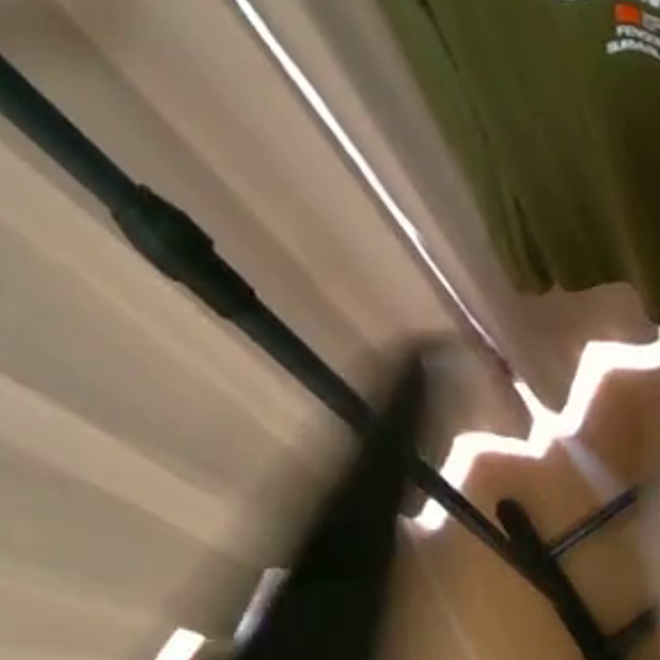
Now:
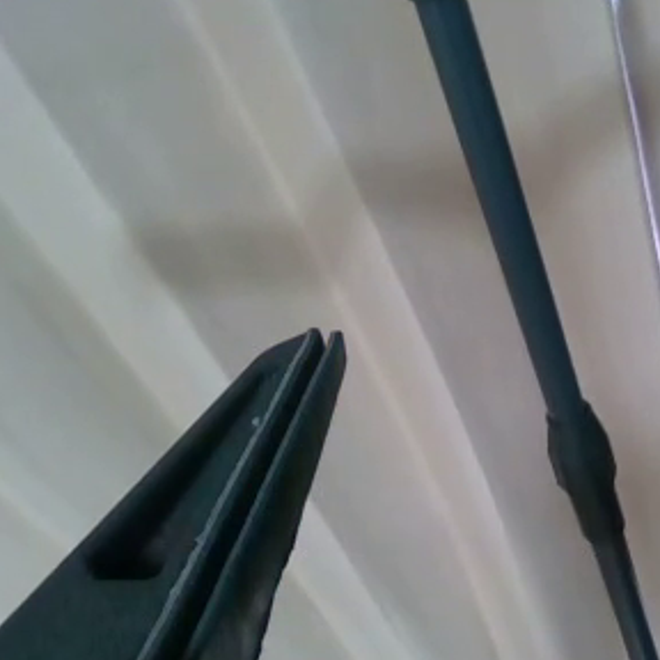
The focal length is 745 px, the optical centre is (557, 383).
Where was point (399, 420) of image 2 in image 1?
[81, 275]
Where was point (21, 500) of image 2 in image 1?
out of view
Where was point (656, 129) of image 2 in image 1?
out of view
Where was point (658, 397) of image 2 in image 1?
[334, 179]
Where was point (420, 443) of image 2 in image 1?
[115, 292]
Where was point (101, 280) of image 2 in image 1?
out of view
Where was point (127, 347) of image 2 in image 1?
out of view
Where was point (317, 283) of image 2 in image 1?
out of view
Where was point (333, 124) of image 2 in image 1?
out of view
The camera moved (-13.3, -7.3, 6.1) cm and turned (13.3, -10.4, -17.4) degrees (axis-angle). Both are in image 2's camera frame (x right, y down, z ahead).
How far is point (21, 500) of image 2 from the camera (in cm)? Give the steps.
Same point in image 1: out of view, so can't triangulate
Estimated depth ≈ 68.0 cm
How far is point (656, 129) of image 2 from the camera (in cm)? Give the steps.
Same point in image 1: out of view, so can't triangulate
Estimated depth ≈ 52.2 cm
